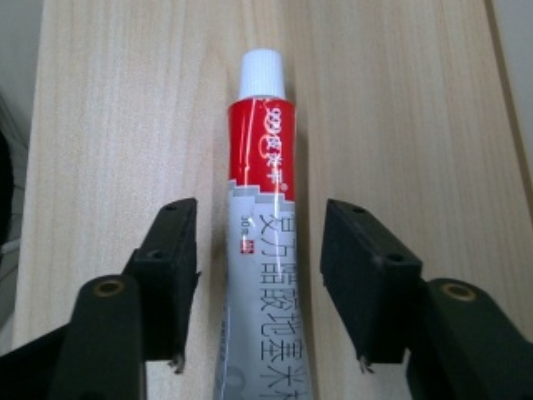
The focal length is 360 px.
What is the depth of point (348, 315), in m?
0.08
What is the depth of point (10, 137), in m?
0.24
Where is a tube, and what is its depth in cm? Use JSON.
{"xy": [262, 365], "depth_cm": 9.7}
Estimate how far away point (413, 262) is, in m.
0.07
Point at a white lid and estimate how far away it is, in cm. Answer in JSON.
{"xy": [262, 69], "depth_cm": 11.1}
